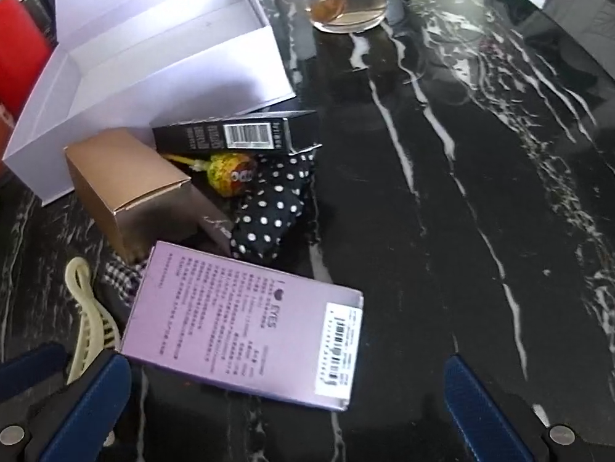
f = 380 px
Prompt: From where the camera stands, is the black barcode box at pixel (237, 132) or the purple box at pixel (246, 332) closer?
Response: the purple box

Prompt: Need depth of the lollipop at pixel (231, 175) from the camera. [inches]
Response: approx. 7.9 in

